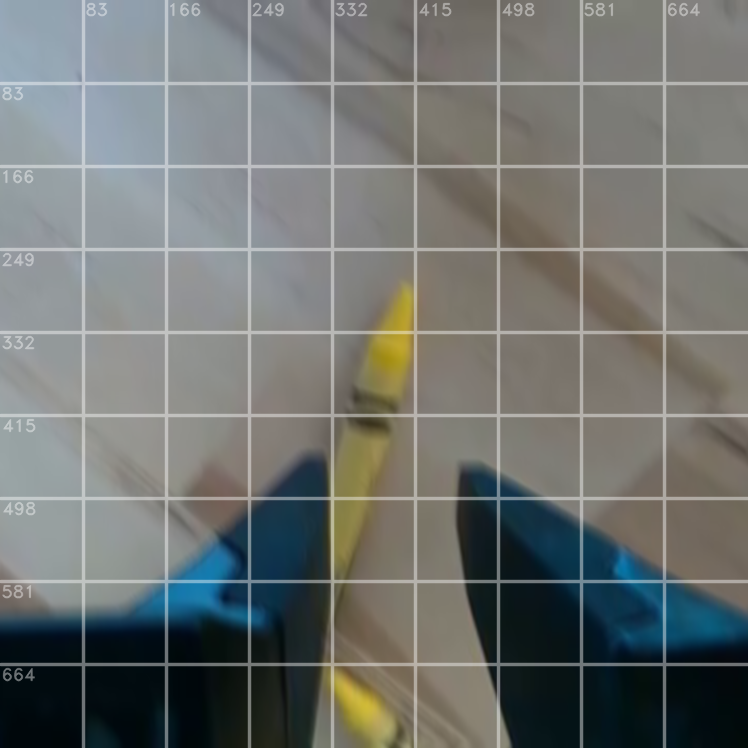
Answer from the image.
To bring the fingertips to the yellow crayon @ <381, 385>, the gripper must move 0.4 centimeters left, 0.9 centimeters up and 2.1 centimeters forward.
